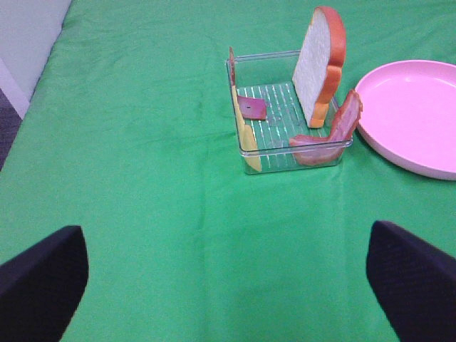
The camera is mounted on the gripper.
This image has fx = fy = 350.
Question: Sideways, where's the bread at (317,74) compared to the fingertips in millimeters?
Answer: 120 millimeters to the right

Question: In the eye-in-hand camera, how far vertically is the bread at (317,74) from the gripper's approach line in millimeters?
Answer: 10 millimeters up

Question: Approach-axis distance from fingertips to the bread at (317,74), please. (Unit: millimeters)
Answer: 351 millimeters

